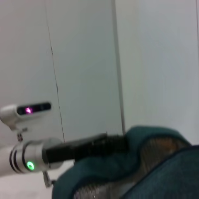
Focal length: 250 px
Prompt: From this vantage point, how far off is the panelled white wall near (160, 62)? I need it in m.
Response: 0.772 meters.

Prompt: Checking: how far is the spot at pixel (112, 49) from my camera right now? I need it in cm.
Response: 116.1 centimeters.

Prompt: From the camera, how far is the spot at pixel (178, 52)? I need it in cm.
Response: 65.8 centimeters.

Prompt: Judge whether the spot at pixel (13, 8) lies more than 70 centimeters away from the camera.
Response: Yes.

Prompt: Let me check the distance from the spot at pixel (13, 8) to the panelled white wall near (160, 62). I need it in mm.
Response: 681 millimeters.

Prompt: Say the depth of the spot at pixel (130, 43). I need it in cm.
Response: 100.1 centimeters.

